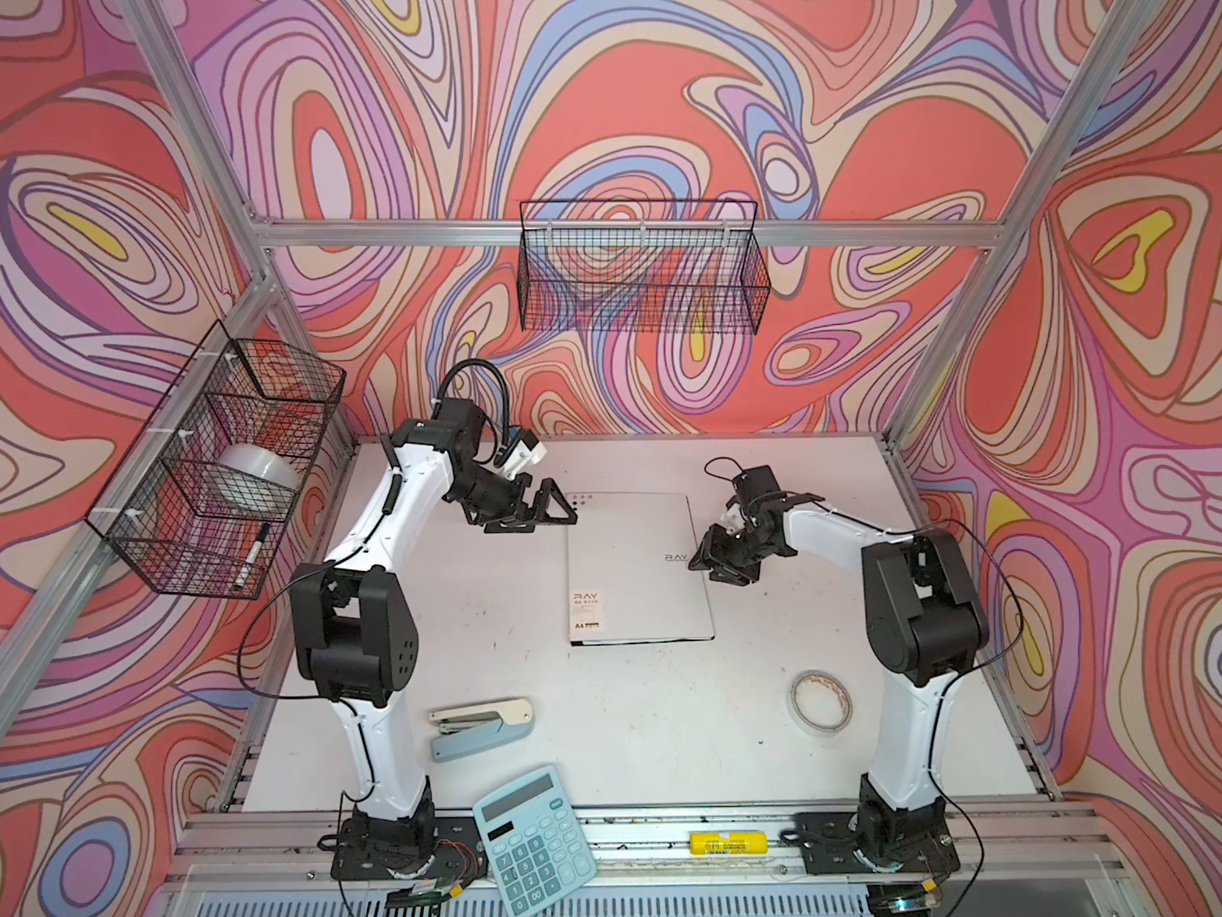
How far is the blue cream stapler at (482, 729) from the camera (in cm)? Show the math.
Edges: (432, 736), (532, 722)
Real size ≈ 14.6 cm
Size in pixels = sqrt((532 - 432)^2 + (736 - 722)^2) = 101 px
Focal length ≈ 570 px
Depth = focal length * real size / size in pixels = 570 * 14.6 / 101 = 82.4 cm
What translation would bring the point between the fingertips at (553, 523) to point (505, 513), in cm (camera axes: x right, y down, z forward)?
-5.7, -1.8, -8.6
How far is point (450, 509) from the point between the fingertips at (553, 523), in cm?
18.5
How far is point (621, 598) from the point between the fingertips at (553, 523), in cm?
20.4
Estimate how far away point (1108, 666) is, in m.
0.75
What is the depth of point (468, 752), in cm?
81.1
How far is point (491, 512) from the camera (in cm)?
77.5
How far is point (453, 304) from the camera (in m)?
1.04
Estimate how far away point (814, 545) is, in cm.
70.9
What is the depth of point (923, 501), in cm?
119.7
